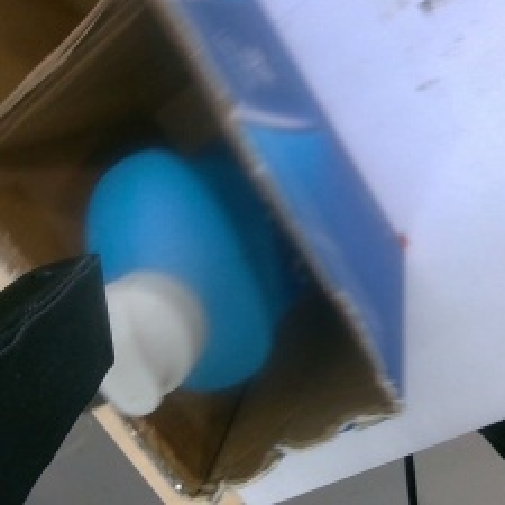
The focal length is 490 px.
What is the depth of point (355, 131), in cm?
29.0
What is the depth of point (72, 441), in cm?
131.8
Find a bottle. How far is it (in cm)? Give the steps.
Position in the image: (185, 239)
Endpoints: (182, 159), (206, 389)
Span in the image = sqrt((206 - 182)^2 + (389 - 159)^2) = 231 px
Physical span: about 7.3 cm
Depth = focal length * physical span / span in the image = 490 * 7.3 / 231 = 15.5 cm
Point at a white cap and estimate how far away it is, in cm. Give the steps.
Position in the image: (155, 308)
Endpoints: (151, 410), (157, 275)
Span in the image = sqrt((157 - 151)^2 + (410 - 275)^2) = 135 px
Physical span: about 3.4 cm
Depth = focal length * physical span / span in the image = 490 * 3.4 / 135 = 12.3 cm
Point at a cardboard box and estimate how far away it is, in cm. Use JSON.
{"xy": [7, 70], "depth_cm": 21.3}
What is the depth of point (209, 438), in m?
0.205
